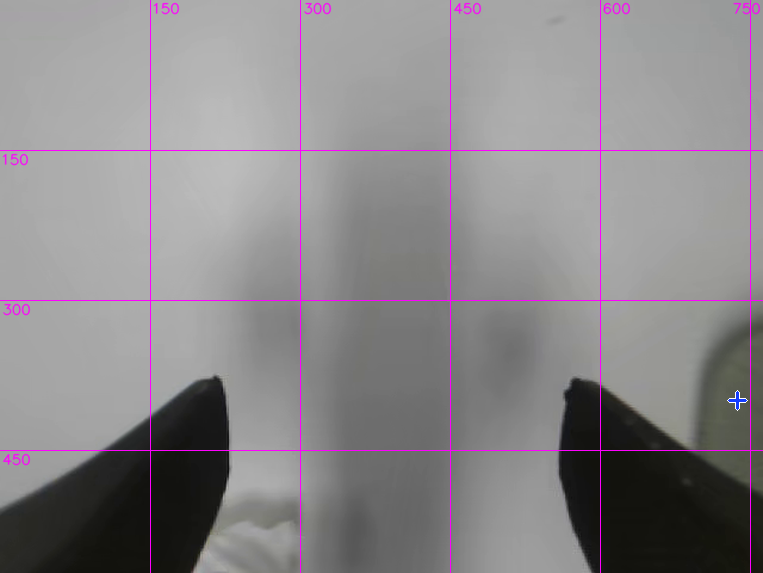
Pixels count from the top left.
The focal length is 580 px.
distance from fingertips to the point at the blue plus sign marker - 20.6 centimeters
